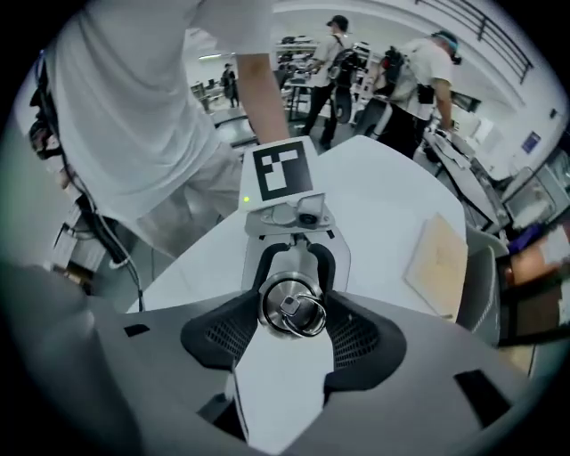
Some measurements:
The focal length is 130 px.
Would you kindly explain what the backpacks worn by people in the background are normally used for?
Backpacks are normally used for carrying belongings on a person's back.
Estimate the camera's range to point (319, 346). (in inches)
6.8 inches
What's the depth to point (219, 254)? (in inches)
10.1 inches
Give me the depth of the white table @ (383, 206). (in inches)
12.3 inches
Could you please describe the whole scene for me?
This is a wide-angle indoor view looking past a gripper with black fingers towards a white tabletop, with a shiny metallic round object between the fingers. A person in a white shirt stands close by on the left, reaching towards a device with a black and white square marker. Further back, other people, some wearing backpacks, stand in a busy room with tables and equipment.
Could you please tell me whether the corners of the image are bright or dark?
The corners of the image are dark, as the view fades to black around the edges.
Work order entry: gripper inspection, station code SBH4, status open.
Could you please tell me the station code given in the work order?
The station code in the work order is SBH4.
